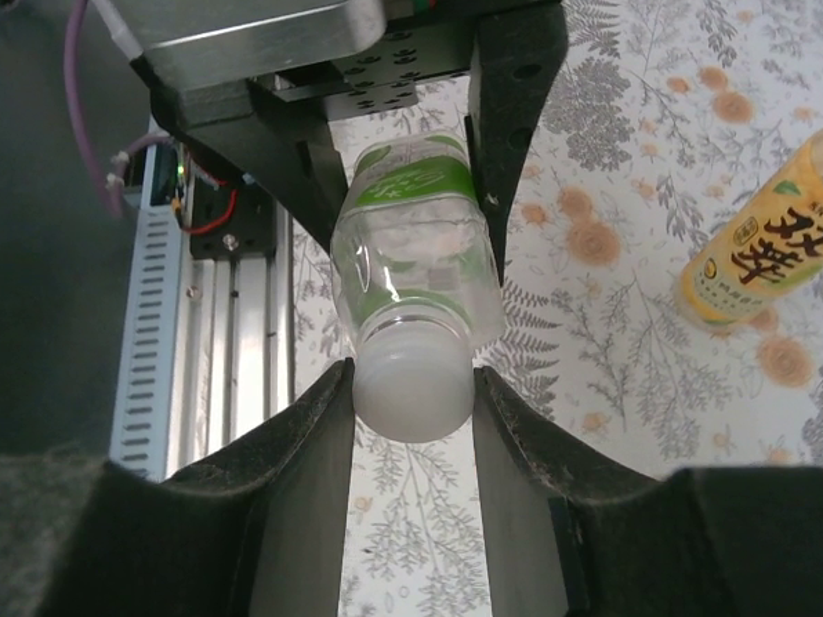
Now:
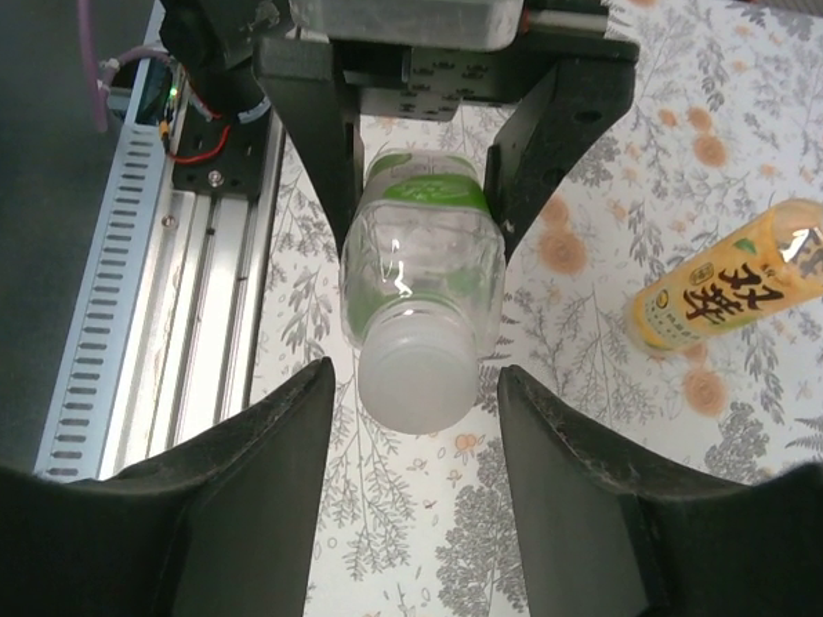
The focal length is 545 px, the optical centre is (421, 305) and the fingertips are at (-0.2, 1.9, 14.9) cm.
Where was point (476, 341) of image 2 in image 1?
[468, 340]
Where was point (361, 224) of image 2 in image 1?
[338, 239]
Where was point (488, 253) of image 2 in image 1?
[468, 238]
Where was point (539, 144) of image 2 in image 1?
[490, 110]
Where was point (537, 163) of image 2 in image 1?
[498, 129]
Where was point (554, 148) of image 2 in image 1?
[508, 111]
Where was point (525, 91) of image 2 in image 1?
[468, 58]
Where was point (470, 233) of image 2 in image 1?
[447, 221]
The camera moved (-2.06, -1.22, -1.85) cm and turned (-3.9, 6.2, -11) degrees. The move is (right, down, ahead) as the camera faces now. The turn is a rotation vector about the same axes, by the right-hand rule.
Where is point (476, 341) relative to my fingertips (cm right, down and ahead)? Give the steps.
Same point in image 1: (468, 340)
Lens distortion: small
Corrected for the turn = (468, 340) rotated by (3.9, -6.2, 11) degrees = (405, 306)
Disparity in x = 405 - 476 = -71 px
Pixels from centre = 405 - 421 = -16 px
Depth = (focal length × move right - pixels from centre × move ahead) / disparity = (545 × (-2.06) - (-16) × (-1.85)) / (-71) = (-1122.7 - 29.6) / (-71) = -1152.3 / (-71) = 16.2 cm
Right of the camera = (x - centre x) × depth / focal length = (476 - 421) × 16.2 / 545 = 1.6 cm
Down from the camera = (y - centre y) × depth / focal length = (341 - 305) × 16.2 / 545 = 1.1 cm
Offset = (right, down, depth) - fingertips = (1.6, 1.1, 16.2) - (-0.2, 1.9, 14.9) = (1.8, -0.8, 1.3) cm
Between the fingers? maybe
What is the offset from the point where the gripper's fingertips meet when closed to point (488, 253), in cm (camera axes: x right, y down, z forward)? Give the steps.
Same point in image 1: (468, 238)
Lens distortion: small
Corrected for the turn = (468, 238) rotated by (3.9, -6.2, 11) degrees = (425, 205)
Disparity in x = 425 - 488 = -63 px
Pixels from centre = 425 - 421 = 4 px
Depth = (focal length × move right - pixels from centre × move ahead) / disparity = (545 × (-2.06) - 4 × (-1.85)) / (-63) = (-1122.7 - (-7.4)) / (-63) = -1115.3 / (-63) = 17.7 cm
Right of the camera = (x - centre x) × depth / focal length = (488 - 421) × 17.7 / 545 = 2.2 cm
Down from the camera = (y - centre y) × depth / focal length = (253 - 305) × 17.7 / 545 = -1.7 cm
Offset = (right, down, depth) - fingertips = (2.2, -1.7, 17.7) - (-0.2, 1.9, 14.9) = (2.4, -3.6, 2.8) cm
Between the fingers? no
